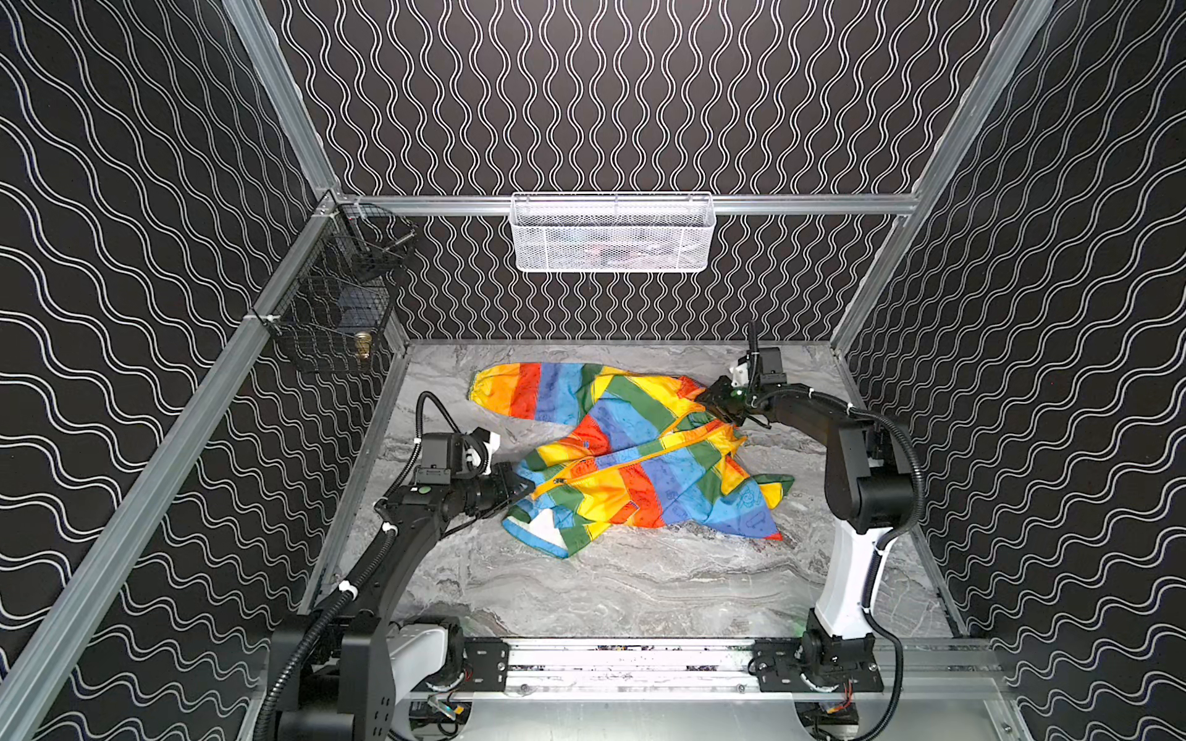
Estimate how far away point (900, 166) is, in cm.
90.7
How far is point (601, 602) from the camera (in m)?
0.82
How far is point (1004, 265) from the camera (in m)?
0.76
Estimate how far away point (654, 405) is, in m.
1.05
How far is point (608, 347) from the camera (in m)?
1.22
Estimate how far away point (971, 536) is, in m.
0.82
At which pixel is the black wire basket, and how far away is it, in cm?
(332, 315), 95.5 cm
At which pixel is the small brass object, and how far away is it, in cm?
(362, 338), 82.3 cm
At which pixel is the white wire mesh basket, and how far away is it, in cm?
(666, 239), 96.4 cm
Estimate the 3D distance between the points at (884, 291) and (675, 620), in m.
0.88
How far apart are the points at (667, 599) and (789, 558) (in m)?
0.25
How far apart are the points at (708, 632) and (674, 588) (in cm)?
8.8
